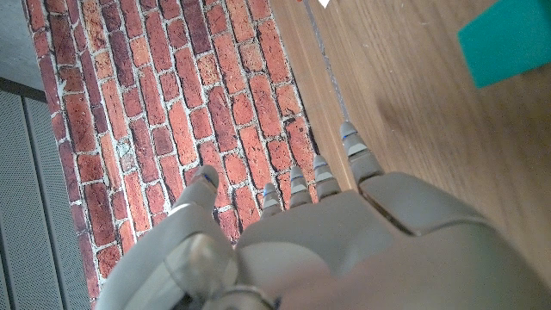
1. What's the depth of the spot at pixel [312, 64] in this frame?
0.378 m
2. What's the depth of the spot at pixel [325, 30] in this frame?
0.274 m
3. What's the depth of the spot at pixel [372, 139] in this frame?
0.237 m
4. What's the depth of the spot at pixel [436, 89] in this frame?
0.131 m
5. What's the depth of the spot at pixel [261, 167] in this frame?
0.571 m
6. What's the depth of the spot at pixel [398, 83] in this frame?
0.165 m
